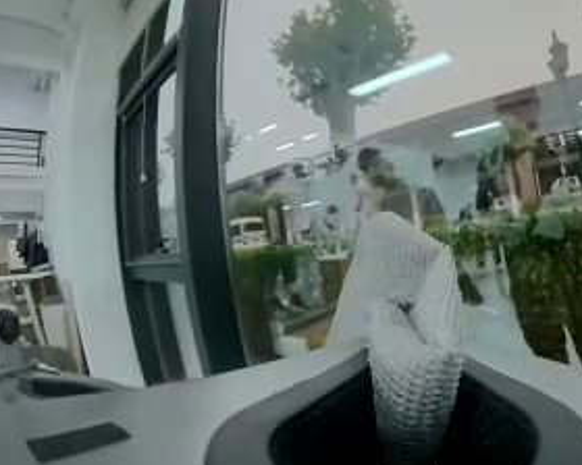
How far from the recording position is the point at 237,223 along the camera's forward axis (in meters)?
1.007

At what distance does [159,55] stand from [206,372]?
43.22 inches

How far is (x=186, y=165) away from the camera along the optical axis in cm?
94.5

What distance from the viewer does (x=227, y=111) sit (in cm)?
102.8

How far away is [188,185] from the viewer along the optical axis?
3.113ft

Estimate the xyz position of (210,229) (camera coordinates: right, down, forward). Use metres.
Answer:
(-0.234, -0.007, 0.981)

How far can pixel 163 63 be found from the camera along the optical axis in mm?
1148

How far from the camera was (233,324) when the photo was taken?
0.992 meters

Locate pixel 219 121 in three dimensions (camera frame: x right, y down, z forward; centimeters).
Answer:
(-24.0, -34.0, 100.8)

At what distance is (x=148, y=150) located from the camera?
1.437 m

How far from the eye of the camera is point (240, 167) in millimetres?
1004

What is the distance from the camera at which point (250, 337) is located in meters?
1.002

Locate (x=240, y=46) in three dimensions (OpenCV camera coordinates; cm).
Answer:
(-21.1, -61.2, 100.6)
